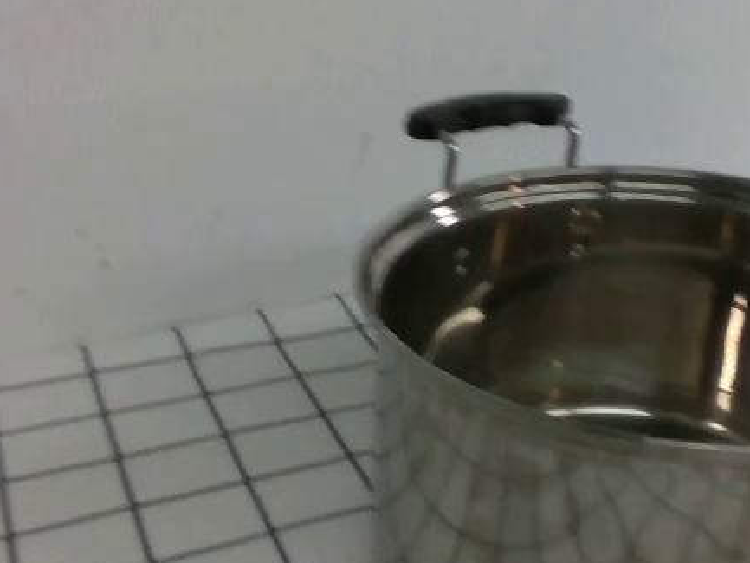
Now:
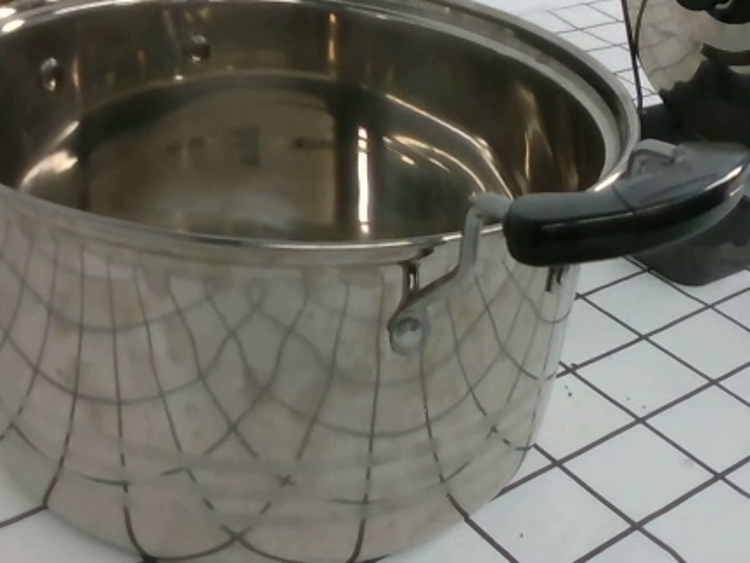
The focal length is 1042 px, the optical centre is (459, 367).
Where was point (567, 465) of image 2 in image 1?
out of view
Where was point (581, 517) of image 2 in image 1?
out of view
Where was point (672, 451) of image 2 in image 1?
out of view
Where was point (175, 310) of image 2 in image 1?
[573, 488]
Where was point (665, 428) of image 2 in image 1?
out of view
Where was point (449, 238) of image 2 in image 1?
out of view
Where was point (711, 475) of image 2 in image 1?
out of view
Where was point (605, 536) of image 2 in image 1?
out of view
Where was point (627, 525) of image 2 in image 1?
out of view
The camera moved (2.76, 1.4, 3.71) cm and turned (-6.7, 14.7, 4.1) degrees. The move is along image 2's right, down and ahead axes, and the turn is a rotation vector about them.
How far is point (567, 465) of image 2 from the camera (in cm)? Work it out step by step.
In image 1: out of view, so can't triangulate
Depth ~ 39.3 cm
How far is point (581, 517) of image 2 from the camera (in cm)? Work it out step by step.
In image 1: out of view, so can't triangulate
Depth ~ 37.1 cm
